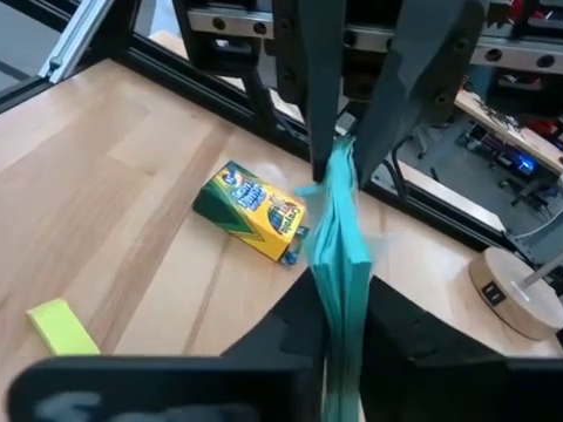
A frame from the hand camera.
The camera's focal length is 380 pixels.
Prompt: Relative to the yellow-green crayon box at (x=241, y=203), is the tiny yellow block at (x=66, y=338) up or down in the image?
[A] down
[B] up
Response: [A]

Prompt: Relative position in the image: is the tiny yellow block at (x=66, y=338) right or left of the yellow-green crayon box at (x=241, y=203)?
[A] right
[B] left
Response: [B]

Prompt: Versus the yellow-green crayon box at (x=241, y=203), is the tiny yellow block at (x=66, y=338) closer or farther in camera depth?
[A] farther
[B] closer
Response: [B]

